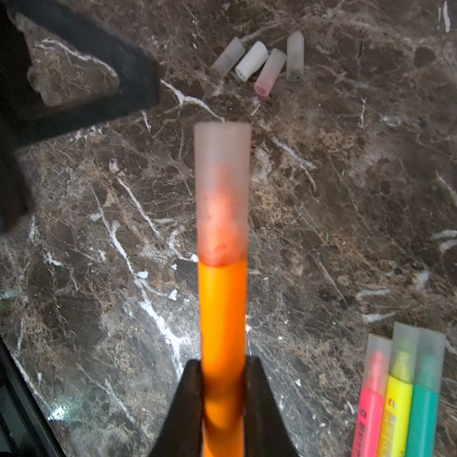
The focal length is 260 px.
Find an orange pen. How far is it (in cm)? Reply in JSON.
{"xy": [220, 138], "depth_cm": 6.4}
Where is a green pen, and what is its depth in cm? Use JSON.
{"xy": [431, 343], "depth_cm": 17.5}
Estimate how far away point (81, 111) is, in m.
0.10
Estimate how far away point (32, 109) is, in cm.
11.0
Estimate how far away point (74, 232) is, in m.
0.29
